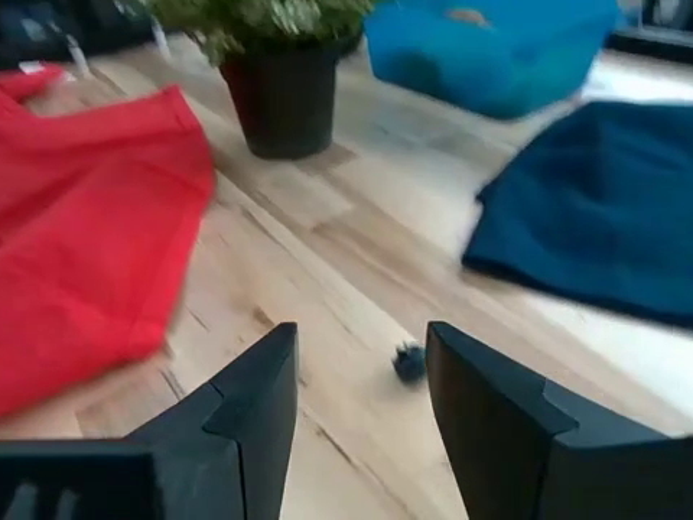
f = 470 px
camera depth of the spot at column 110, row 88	48 centimeters.
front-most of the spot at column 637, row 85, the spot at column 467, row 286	The spot at column 467, row 286.
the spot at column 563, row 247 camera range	24 centimeters.
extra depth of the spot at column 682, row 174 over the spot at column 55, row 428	10 centimeters.
